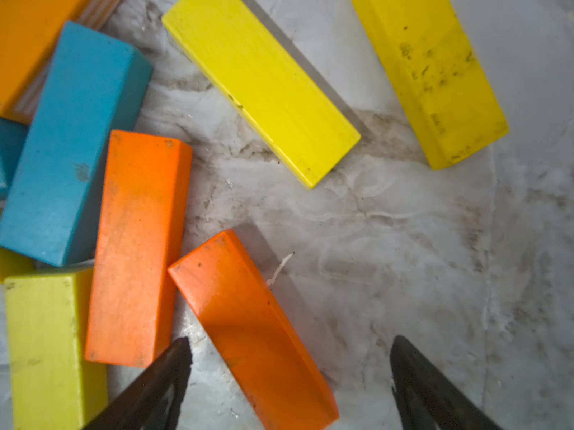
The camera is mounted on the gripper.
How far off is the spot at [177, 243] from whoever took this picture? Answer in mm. Approximately 110mm
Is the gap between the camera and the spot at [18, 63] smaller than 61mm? No
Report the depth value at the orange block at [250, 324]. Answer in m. Approximately 0.098m
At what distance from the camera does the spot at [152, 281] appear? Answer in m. Approximately 0.102m
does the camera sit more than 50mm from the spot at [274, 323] Yes
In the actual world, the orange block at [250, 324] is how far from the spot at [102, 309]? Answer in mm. Approximately 63mm
